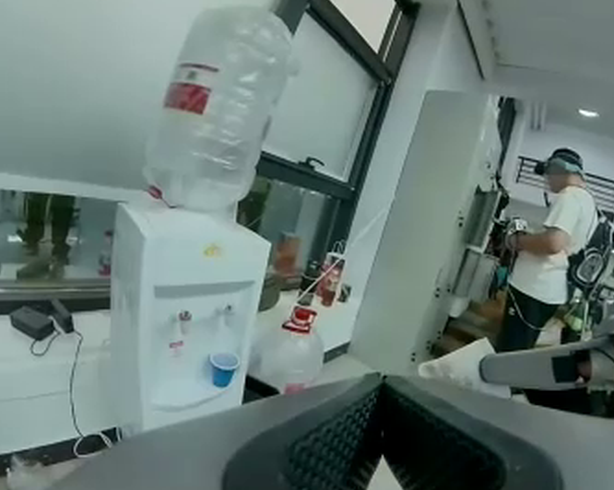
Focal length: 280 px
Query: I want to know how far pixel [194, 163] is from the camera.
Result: About 57.1 cm.
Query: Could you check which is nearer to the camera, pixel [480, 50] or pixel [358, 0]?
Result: Pixel [358, 0], it seems.
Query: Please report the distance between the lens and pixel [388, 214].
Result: It's 170.0 cm away.
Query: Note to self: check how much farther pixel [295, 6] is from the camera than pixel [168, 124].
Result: 52.6 cm farther.
